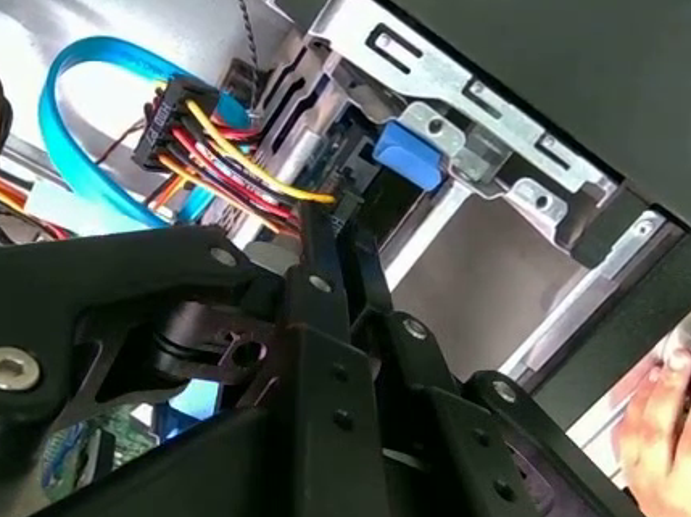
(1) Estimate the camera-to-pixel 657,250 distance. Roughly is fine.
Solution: ~166 millimeters
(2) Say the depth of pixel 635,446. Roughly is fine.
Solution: ~412 millimeters
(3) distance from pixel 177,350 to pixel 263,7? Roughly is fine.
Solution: ~215 millimeters
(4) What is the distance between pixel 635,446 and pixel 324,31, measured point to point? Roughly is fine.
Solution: ~375 millimeters
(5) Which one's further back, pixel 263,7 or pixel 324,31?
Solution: Pixel 263,7
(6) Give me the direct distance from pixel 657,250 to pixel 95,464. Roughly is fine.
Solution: ~260 millimeters
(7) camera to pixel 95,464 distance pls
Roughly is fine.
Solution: ~297 millimeters
